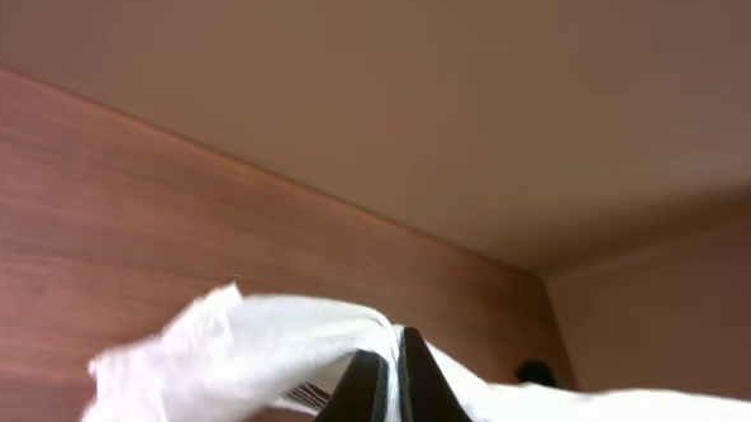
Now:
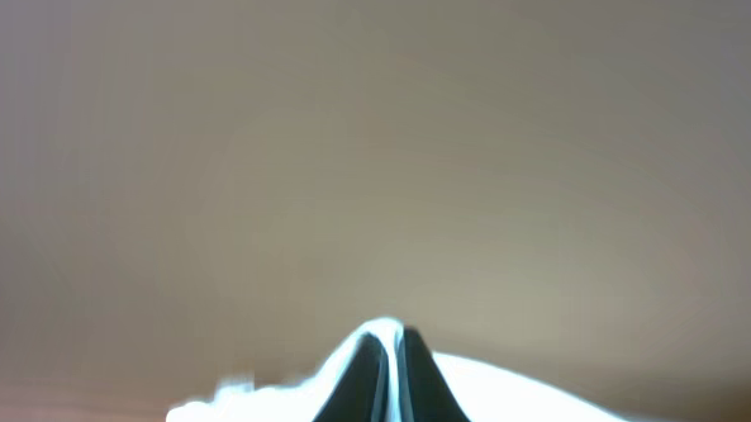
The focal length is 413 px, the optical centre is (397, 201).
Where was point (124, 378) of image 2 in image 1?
[59, 55]
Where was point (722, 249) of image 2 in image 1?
[608, 73]
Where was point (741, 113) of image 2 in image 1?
out of view
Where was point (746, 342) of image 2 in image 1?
[599, 177]
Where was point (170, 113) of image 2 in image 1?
out of view
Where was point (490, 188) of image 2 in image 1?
out of view
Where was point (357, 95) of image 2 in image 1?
out of view
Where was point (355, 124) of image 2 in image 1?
out of view
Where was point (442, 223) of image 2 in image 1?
out of view
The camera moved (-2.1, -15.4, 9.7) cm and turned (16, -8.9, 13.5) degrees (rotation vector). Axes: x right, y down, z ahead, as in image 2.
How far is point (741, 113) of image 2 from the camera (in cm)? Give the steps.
Same point in image 1: out of view, so can't triangulate
Depth by eye ~ 35.4 cm
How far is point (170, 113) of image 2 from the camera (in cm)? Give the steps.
Same point in image 1: out of view, so can't triangulate
Depth by eye ~ 31.1 cm
